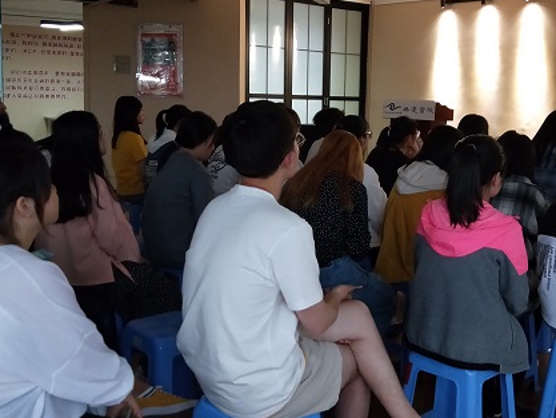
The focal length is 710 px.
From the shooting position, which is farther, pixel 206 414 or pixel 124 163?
pixel 124 163

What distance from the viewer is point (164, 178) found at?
328 cm

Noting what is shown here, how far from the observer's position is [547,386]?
2564mm

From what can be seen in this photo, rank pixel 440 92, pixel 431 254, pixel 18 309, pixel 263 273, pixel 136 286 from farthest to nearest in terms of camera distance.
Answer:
pixel 440 92, pixel 136 286, pixel 431 254, pixel 263 273, pixel 18 309

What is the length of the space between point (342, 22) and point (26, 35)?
533cm

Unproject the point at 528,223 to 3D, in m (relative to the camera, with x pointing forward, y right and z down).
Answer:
(2.87, 1.04, 0.06)

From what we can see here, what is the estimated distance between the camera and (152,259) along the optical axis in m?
3.44

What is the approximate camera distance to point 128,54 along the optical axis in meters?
8.31

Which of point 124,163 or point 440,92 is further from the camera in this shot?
point 440,92

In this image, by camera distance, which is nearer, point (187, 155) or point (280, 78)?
point (187, 155)

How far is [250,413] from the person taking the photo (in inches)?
75.1

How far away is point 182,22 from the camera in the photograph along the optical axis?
807cm

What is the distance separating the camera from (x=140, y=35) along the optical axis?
26.9 ft

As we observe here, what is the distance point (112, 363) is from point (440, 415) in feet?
4.52

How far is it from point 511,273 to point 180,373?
127cm

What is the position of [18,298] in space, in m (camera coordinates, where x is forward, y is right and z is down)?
(1.51, -0.53, 0.18)

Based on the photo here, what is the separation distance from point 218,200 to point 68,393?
0.62 meters

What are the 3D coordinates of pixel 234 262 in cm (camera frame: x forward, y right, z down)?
(181, -11, 13)

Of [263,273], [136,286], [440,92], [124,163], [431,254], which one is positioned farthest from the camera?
[440,92]

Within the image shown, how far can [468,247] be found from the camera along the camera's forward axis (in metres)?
2.22

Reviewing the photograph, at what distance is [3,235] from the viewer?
159 centimetres

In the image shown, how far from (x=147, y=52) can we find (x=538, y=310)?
6.13m

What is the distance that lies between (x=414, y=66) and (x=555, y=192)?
5321mm
